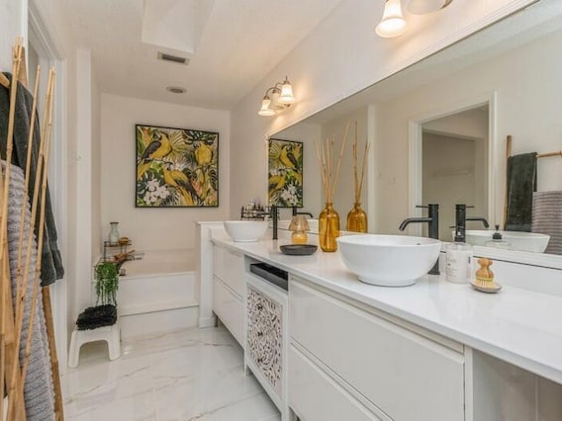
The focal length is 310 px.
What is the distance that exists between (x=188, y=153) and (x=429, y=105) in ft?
10.4

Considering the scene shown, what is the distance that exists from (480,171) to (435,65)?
1.71 ft

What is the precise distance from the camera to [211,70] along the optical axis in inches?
114

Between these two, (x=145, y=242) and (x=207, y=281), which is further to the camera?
(x=145, y=242)

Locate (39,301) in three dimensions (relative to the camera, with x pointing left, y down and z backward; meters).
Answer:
(0.79, 0.30, -1.04)

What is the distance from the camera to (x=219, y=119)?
4.13m

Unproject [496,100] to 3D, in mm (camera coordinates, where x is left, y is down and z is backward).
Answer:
(-793, -405, -1089)

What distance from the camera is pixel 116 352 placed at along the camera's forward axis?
7.21 ft

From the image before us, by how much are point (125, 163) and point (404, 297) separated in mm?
3630

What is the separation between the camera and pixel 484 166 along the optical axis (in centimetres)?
114

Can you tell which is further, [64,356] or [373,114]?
[64,356]

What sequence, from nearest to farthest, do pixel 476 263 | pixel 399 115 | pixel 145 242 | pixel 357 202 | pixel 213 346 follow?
pixel 476 263, pixel 399 115, pixel 357 202, pixel 213 346, pixel 145 242

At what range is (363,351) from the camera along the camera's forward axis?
3.07ft

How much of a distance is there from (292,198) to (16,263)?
192 cm

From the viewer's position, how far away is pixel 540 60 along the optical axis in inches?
37.7

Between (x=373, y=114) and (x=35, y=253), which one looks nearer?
(x=35, y=253)

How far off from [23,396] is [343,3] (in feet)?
7.50

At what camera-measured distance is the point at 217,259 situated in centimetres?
260

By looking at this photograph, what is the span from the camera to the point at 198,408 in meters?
1.64

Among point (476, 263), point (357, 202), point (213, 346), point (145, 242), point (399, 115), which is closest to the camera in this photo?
point (476, 263)

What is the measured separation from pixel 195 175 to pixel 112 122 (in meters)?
1.08

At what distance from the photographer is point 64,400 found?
5.68 ft

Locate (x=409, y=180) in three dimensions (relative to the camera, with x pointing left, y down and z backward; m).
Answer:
(-0.64, -0.15, -1.50)
